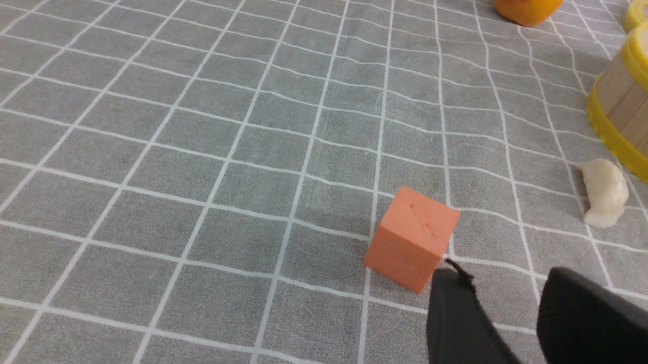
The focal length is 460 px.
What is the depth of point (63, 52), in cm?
33.2
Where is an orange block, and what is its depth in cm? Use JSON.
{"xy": [412, 237], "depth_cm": 22.6}
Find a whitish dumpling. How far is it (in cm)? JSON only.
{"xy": [602, 191], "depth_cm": 31.0}
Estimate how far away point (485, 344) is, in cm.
8.4
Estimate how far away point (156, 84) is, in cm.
32.8
